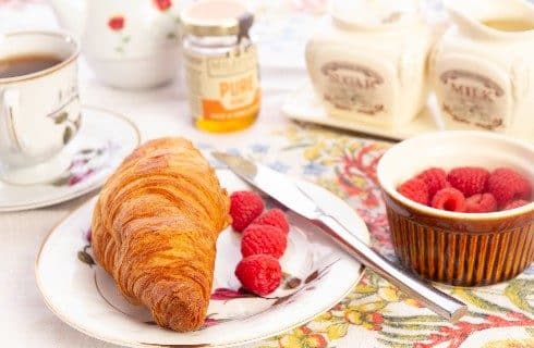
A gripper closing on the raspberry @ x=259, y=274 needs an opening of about 0.9 inches.
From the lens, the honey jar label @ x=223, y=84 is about 37.5 inches away.
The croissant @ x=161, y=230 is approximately 3.1 inches in width.
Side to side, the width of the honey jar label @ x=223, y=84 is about 2.0 inches.
